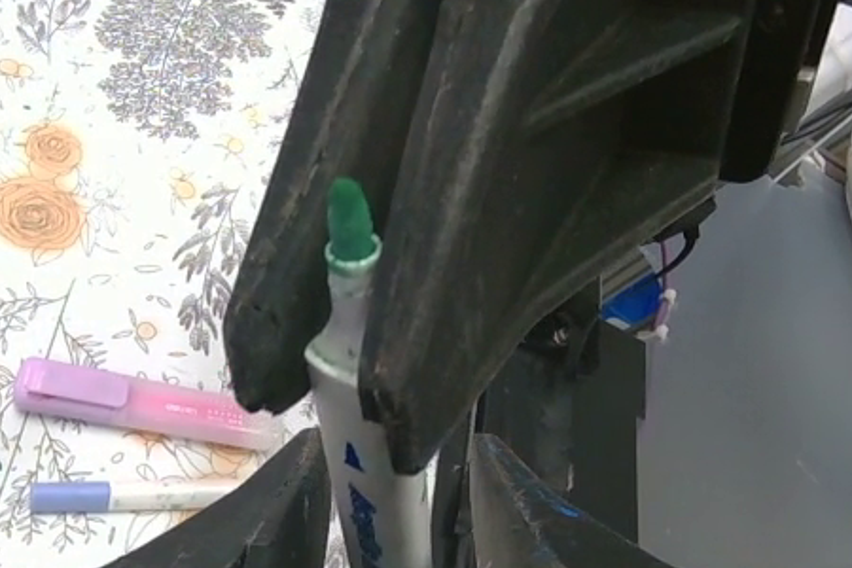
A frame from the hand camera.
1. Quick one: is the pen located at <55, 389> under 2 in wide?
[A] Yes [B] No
[A] Yes
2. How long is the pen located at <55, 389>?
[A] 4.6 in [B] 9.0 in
[A] 4.6 in
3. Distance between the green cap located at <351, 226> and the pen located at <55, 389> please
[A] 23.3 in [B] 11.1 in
[B] 11.1 in
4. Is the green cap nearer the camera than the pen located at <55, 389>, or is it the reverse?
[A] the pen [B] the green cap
[B] the green cap
